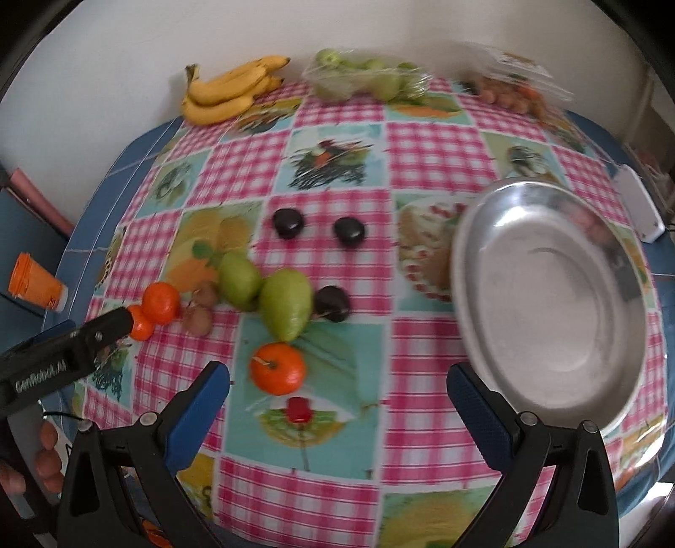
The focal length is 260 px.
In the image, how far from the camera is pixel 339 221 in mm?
200

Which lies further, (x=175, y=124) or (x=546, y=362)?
(x=175, y=124)

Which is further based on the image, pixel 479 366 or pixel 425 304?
pixel 425 304

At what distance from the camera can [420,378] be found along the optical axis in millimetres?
163

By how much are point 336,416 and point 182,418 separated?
0.117 metres

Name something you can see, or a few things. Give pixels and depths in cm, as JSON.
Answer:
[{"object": "lone orange", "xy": [277, 368], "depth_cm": 15.5}]

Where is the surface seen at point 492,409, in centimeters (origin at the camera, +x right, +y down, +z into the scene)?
(5.1, 3.9, 6.7)

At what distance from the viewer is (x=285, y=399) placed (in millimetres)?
171

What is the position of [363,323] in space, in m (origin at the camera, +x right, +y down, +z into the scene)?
(0.020, 0.024, 0.185)

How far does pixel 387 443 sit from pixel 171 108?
73.2cm

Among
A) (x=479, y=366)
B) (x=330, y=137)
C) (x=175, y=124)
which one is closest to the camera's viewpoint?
(x=479, y=366)

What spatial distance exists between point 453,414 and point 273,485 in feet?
0.451

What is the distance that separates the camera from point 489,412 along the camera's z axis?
0.067m

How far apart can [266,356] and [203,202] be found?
214mm

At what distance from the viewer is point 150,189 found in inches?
12.32

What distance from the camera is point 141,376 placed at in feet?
0.635

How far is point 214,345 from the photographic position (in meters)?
0.196

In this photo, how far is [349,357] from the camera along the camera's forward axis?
0.177 m
